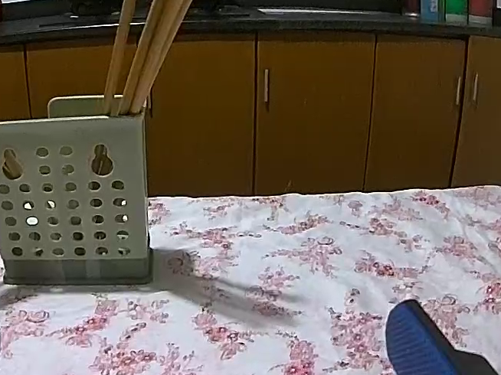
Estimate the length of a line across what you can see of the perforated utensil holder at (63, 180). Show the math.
True span: about 15.5 cm
Edge pixels: (55, 98), (66, 283)
Span in the image = sqrt((66 - 55)^2 + (283 - 98)^2) = 185 px
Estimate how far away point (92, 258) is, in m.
0.373
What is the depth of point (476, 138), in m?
1.603
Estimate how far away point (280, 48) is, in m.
1.473
